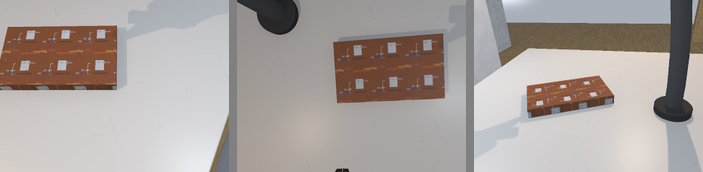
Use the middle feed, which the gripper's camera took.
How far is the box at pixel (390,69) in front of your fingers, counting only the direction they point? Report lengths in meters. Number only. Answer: 0.224
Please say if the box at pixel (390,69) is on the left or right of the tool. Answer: right
